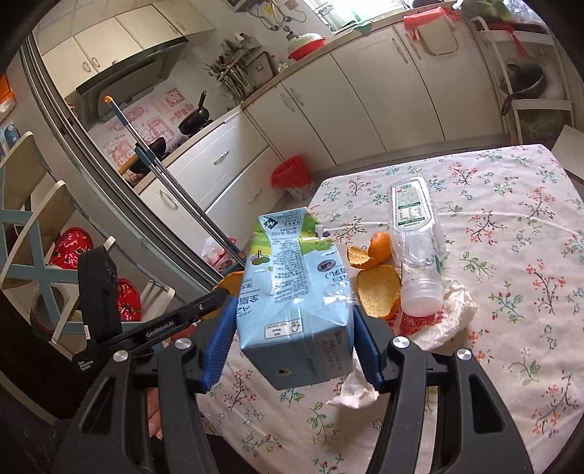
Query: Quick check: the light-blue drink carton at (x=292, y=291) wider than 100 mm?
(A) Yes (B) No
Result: (B)
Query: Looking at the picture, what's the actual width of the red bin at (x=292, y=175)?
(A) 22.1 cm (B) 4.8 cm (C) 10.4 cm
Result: (A)
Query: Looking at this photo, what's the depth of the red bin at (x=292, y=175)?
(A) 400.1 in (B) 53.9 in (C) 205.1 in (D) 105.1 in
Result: (B)
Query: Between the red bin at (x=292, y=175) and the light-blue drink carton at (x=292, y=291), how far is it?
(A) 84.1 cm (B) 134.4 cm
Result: (B)
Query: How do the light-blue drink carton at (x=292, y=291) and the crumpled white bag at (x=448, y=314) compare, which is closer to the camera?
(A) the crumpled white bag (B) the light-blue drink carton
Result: (B)
